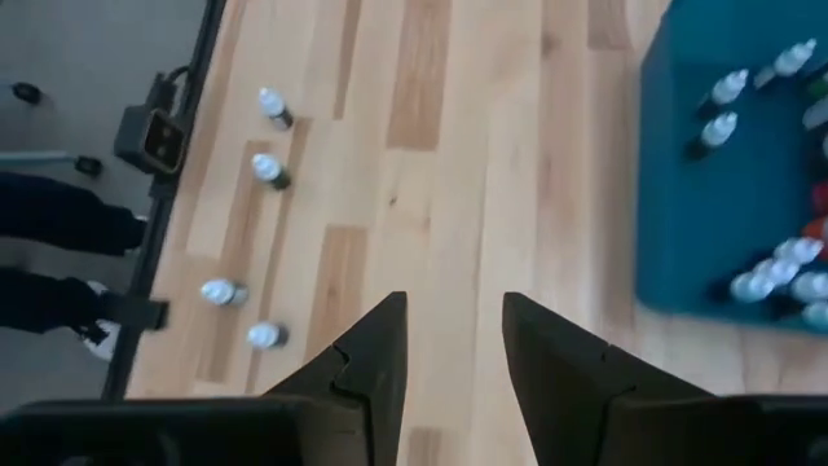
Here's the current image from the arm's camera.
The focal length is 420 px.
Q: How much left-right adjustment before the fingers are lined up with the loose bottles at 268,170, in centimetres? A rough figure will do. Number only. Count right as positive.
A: -13
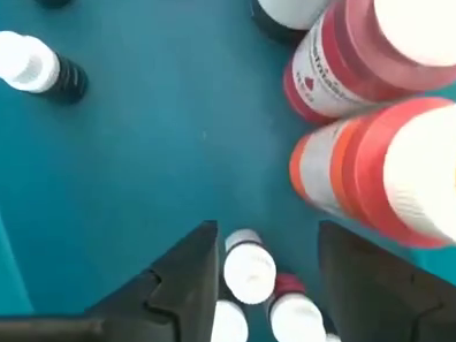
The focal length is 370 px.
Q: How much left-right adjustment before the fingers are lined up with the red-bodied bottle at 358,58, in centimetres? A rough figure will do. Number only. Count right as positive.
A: +2
